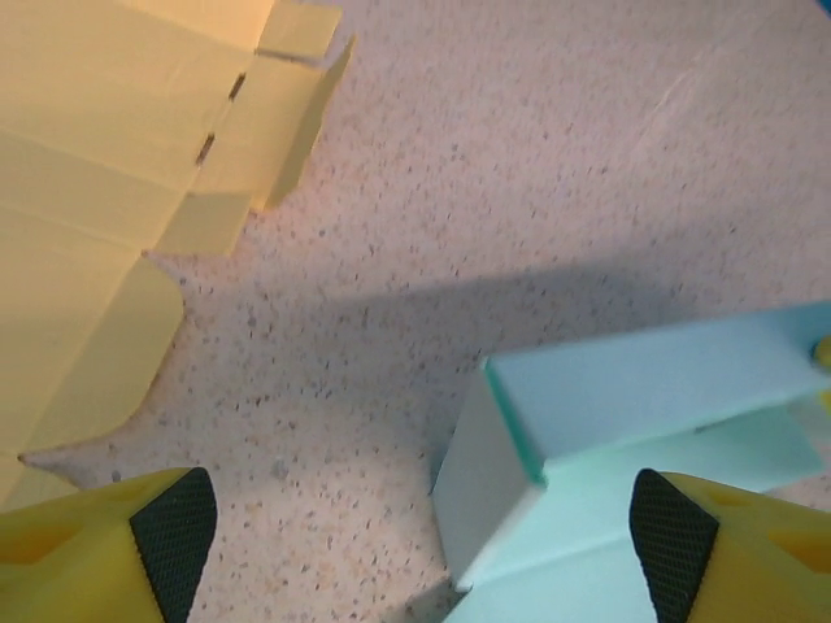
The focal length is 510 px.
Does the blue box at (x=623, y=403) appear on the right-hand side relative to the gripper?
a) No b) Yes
b
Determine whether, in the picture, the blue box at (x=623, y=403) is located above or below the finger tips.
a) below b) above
b
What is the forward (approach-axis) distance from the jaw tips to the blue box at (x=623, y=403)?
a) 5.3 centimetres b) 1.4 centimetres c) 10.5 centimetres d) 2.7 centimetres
a
